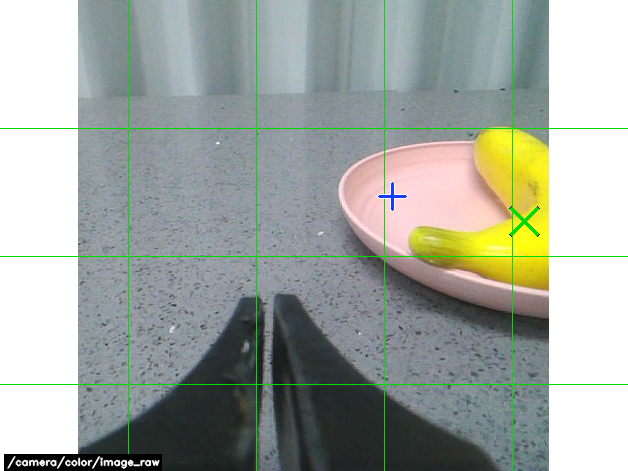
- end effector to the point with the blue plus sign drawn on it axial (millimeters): 218
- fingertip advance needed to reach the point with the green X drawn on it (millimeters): 111
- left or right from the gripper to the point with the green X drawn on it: right
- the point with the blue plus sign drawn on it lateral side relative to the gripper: right
